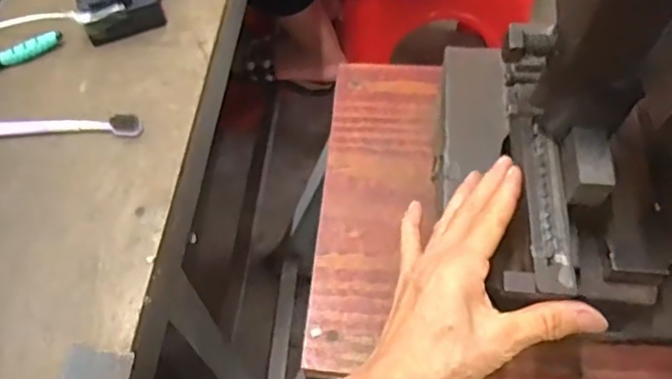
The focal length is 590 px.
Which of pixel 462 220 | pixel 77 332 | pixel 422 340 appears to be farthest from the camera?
pixel 77 332

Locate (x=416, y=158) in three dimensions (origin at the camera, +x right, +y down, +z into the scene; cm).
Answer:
(7.0, -2.7, 53.8)

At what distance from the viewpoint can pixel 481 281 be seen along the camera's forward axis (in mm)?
344

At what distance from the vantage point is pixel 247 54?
1201mm

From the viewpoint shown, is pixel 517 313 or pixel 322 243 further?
pixel 322 243

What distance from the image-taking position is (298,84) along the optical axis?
1.202 m

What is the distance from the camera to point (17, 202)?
47.1cm

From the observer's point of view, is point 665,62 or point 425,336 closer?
point 665,62

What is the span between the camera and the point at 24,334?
0.419 meters

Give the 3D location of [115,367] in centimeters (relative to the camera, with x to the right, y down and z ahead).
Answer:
(-15.5, 12.5, 40.5)

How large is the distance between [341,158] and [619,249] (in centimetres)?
23.7

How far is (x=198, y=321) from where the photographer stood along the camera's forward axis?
596 millimetres

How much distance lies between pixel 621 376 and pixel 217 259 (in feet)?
2.983

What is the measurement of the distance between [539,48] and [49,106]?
417 mm

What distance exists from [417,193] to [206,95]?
0.211m

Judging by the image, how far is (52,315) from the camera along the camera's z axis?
426 mm

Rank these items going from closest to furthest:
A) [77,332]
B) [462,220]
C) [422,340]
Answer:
[422,340]
[462,220]
[77,332]

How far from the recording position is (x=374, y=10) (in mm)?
1034

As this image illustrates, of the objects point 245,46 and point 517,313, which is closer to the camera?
point 517,313

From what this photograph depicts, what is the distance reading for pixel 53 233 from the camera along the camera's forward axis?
455 mm

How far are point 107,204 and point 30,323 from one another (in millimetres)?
107

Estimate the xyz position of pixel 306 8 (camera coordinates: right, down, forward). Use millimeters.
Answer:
(-58, -343, 1134)

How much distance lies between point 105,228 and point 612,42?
0.369m
